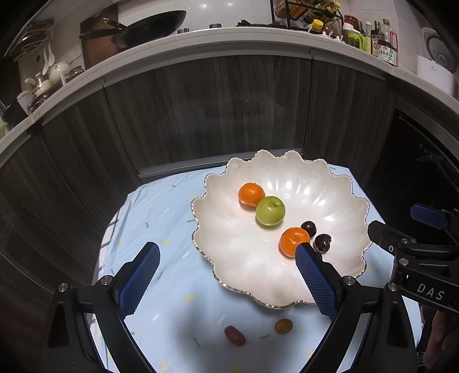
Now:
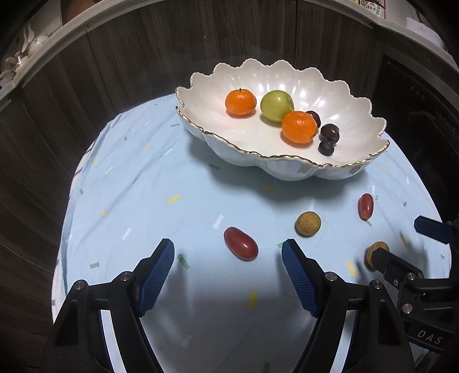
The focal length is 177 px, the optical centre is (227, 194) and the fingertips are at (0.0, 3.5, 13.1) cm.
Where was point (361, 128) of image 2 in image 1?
[352, 236]
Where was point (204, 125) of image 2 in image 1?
[213, 236]
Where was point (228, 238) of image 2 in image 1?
[227, 332]
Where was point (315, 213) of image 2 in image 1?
[289, 320]
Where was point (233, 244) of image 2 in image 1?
[230, 336]
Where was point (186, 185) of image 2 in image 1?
[200, 289]
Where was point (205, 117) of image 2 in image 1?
[215, 224]
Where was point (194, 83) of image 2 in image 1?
[207, 187]
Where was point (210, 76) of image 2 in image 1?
[223, 174]
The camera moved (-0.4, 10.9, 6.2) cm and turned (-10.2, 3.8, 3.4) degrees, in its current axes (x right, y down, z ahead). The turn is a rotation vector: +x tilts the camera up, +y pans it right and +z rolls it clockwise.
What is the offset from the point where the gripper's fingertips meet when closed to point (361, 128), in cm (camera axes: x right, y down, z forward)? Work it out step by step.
Same point in image 1: (352, 236)
Lens distortion: too large to triangulate
Depth ≈ 18.8 cm
Right of the camera ≈ 19.6 cm
Down from the camera ≈ -9.7 cm
From the fingertips = (right, down, depth) - fingertips = (19.6, -9.7, 18.8) - (0.0, 3.5, 13.1) = (19.6, -13.2, 5.7) cm
If I closed now, would that point be between the fingertips? no
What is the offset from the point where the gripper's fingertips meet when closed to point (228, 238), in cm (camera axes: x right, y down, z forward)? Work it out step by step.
Same point in image 1: (227, 332)
Lens distortion: too large to triangulate
Depth ≈ 14.4 cm
Right of the camera = (x - centre x) * depth / focal length = (228 - 227) * 14.4 / 177 = 0.1 cm
Down from the camera = (y - centre y) * depth / focal length = (238 - 194) * 14.4 / 177 = 3.6 cm
From the fingertips = (right, down, depth) - fingertips = (0.1, 3.6, 14.4) - (0.0, 3.5, 13.1) = (0.1, 0.1, 1.3) cm
If I closed now, would that point be between the fingertips? maybe
